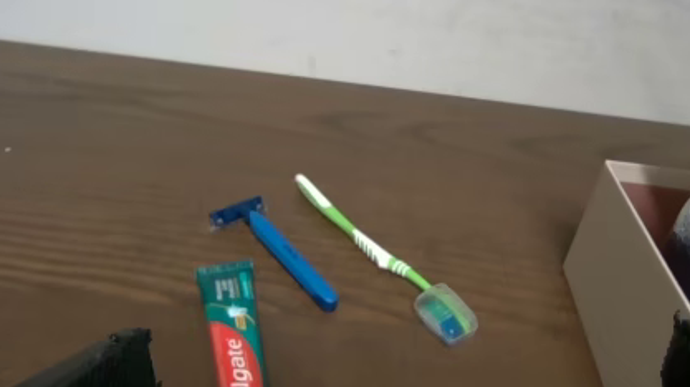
1. If you push the toothpaste tube sideways from its left side, as seen from the camera, does it move away from the gripper or toward the gripper?
(1) away from the gripper
(2) toward the gripper
(2)
2. The toothpaste tube gets reached by a sideways scan starting at the image centre if the scan goes which way, left or right?
(1) right
(2) left
(2)
